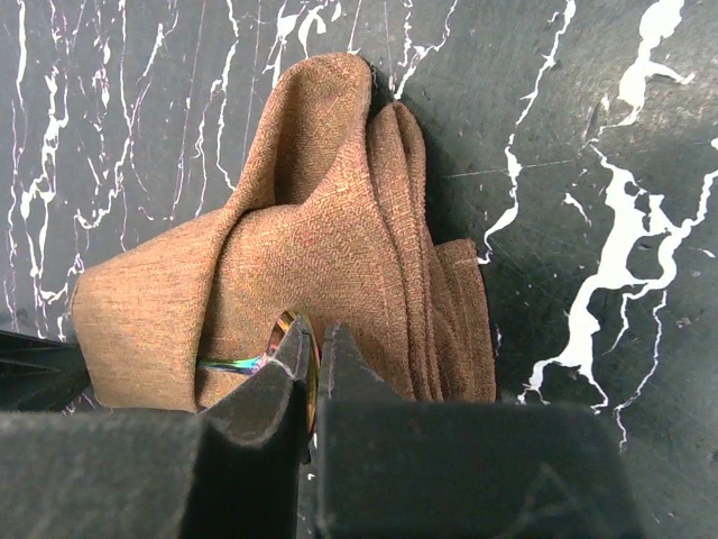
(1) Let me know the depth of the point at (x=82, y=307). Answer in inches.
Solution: 10.5 inches
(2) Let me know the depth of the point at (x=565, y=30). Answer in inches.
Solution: 5.5 inches
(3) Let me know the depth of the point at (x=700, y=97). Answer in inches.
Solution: 5.0 inches
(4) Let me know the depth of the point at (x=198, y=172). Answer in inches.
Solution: 9.2 inches
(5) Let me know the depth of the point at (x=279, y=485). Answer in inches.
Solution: 2.4 inches
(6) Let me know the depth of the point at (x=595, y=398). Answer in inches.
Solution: 6.1 inches
